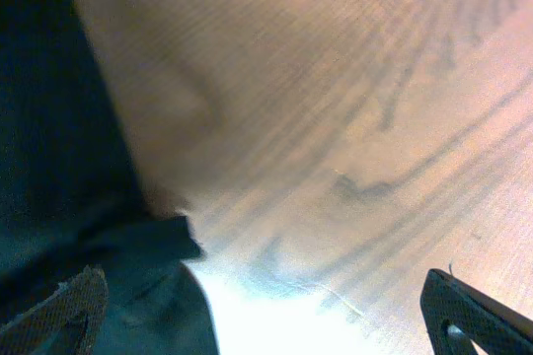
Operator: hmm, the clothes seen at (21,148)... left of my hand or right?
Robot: Left
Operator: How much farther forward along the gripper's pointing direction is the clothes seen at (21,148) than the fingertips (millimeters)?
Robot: 63 millimeters
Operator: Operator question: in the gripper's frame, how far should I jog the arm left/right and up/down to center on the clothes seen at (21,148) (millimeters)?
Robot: Left by 111 millimeters, then up by 23 millimeters
